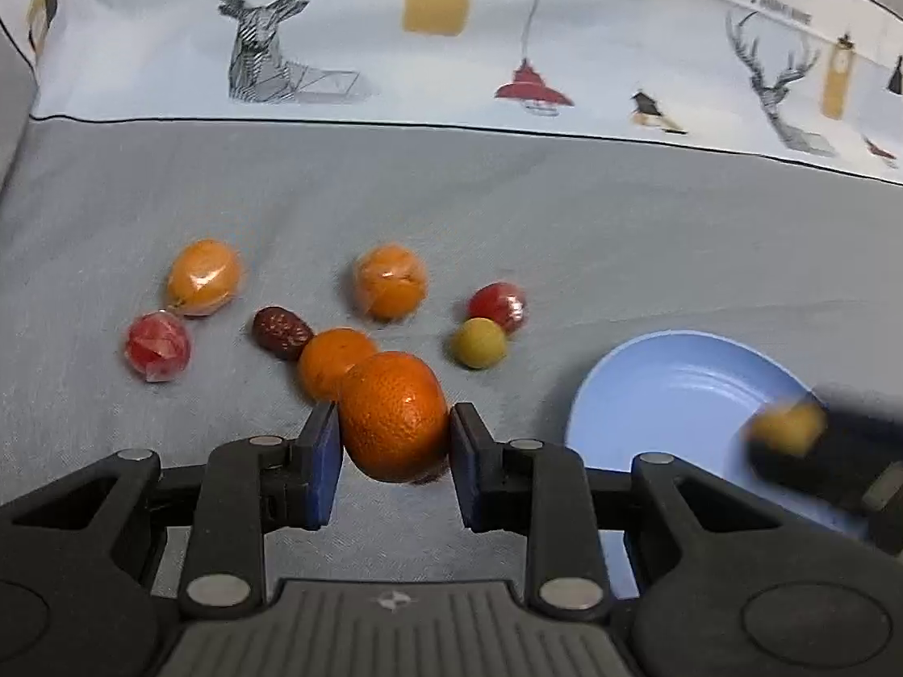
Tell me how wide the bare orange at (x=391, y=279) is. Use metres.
It's about 0.038 metres across.
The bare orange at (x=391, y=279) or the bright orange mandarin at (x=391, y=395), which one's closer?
The bright orange mandarin is nearer.
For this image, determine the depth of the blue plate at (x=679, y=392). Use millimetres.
310 millimetres or so.
